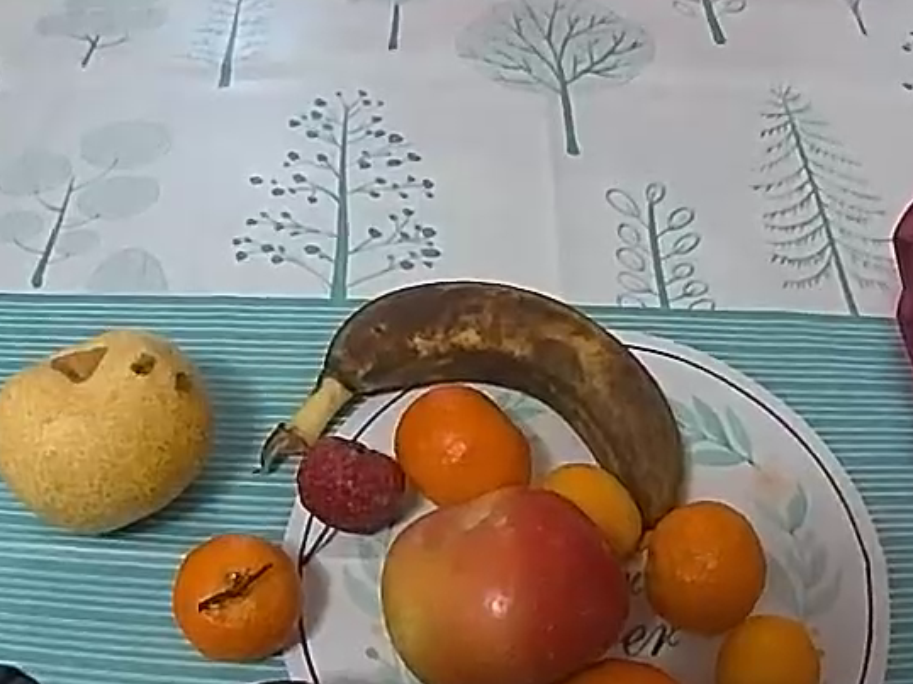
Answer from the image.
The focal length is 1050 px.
In this picture, the white plate at 842,591 is positioned, with respect to the brown banana, to the right.
For horizontal centring in the image, the yellow pear has to move to the right.
In image terms, the vertical direction the white plate at 842,591 must move to reach the yellow pear is up.
